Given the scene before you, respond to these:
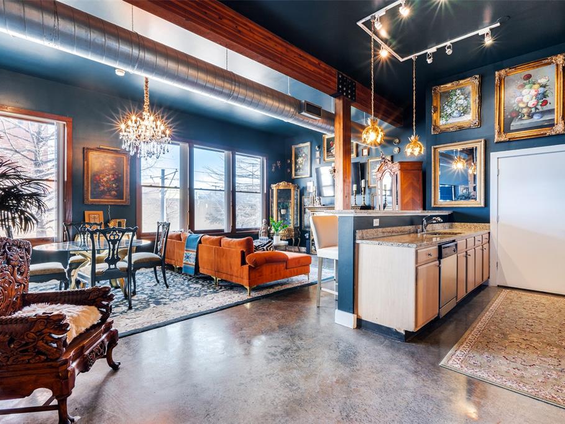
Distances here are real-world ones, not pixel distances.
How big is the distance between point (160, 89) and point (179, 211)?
299 centimetres

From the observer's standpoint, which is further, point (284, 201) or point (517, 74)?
point (284, 201)

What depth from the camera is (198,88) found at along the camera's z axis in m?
4.02

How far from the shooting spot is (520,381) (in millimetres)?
2141

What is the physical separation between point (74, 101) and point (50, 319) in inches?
231

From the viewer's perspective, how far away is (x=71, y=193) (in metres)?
5.85

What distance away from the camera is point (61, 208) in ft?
18.9

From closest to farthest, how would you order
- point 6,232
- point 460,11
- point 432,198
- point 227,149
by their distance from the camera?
point 460,11, point 6,232, point 432,198, point 227,149

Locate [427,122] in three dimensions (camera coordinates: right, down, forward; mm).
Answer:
(2777, -1719, 5600)

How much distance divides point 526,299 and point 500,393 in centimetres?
292

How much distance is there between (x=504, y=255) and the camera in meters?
4.79

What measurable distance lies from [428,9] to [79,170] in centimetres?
650

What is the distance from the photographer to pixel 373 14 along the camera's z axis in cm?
344

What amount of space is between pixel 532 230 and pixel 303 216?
226 inches

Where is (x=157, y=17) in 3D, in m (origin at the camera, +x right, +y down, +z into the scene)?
(-1.51, -2.35, 3.61)

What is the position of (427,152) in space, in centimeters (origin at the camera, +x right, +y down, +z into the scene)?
(276, -114, 554)

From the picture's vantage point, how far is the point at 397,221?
3.90m

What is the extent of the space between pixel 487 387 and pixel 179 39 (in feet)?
16.6

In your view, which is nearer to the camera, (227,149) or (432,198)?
(432,198)

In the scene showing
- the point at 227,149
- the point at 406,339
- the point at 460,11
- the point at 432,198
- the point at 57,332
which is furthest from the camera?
the point at 227,149

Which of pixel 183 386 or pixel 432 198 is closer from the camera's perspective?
pixel 183 386

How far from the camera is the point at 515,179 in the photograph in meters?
4.66

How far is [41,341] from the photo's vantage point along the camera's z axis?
164 centimetres
